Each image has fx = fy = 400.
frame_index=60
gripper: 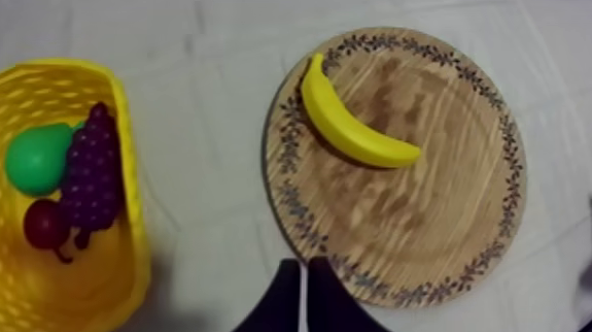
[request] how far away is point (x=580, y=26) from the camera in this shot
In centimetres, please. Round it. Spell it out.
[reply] forty-nine centimetres
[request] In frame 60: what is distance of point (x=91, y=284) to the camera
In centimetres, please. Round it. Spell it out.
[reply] thirty-two centimetres
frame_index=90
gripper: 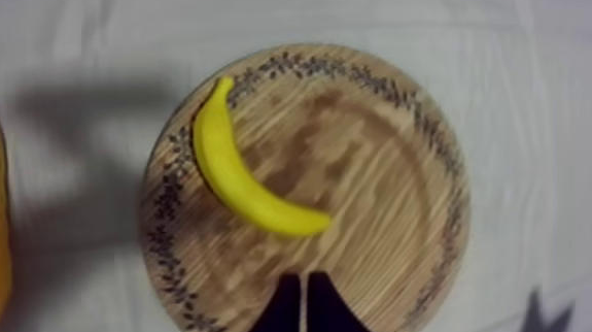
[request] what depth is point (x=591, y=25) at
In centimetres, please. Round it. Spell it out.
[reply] forty-two centimetres
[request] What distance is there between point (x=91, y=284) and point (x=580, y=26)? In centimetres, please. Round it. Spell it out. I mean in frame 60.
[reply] seventy-five centimetres
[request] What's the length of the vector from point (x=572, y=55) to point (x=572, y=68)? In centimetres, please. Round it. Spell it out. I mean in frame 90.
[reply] two centimetres
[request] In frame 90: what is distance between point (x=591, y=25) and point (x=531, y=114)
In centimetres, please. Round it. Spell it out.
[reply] twenty-one centimetres
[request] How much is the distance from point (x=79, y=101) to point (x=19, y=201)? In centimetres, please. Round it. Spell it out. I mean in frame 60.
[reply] twelve centimetres
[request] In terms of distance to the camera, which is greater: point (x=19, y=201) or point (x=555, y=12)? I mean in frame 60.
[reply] point (x=555, y=12)
